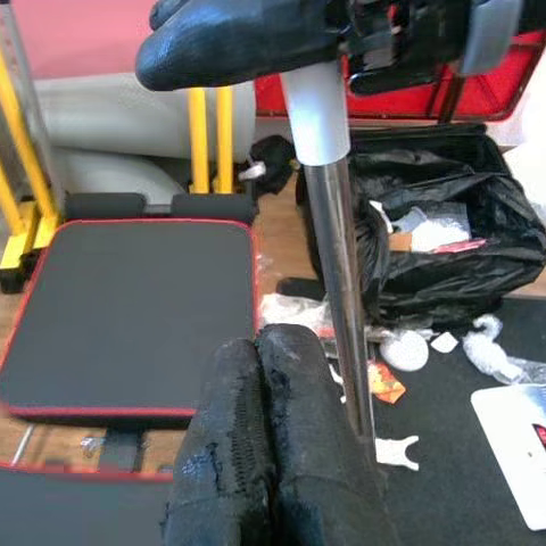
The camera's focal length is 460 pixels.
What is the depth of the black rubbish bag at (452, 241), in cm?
106.1
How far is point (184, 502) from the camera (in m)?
0.061
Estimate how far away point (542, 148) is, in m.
1.244
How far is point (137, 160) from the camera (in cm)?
108.4
